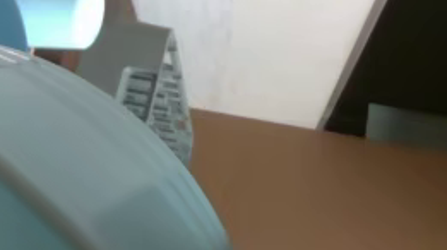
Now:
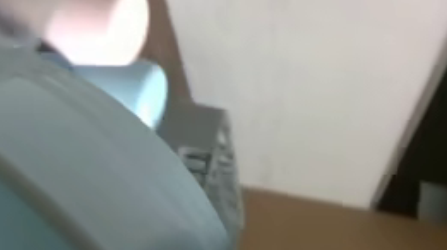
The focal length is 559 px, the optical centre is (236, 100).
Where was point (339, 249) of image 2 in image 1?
[288, 168]
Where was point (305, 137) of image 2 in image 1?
[254, 58]
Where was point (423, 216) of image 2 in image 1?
[371, 136]
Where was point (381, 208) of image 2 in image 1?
[328, 128]
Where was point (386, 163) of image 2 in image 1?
[334, 84]
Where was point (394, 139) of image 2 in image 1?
[343, 59]
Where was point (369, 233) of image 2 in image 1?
[317, 155]
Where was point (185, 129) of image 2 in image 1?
[128, 48]
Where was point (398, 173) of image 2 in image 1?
[345, 95]
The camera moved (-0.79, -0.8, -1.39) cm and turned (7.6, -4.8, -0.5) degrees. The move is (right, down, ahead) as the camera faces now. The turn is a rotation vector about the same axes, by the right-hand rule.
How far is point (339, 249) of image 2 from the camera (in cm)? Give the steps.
Match in image 1: (288, 168)
Lens distortion: small
With the camera's turn undone = (288, 168) rotated by (-7.6, 4.8, 0.5) degrees = (337, 247)
Shift in x = 337 - 339 = -2 px, too small to triangulate
Estimated depth ≈ 118.9 cm
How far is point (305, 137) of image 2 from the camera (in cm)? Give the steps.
Match in image 1: (254, 58)
Lens distortion: small
With the camera's turn undone = (254, 58) rotated by (-7.6, 4.8, 0.5) degrees = (301, 133)
Shift in x = 301 - 305 = -4 px, too small to triangulate
Estimated depth ≈ 98.8 cm
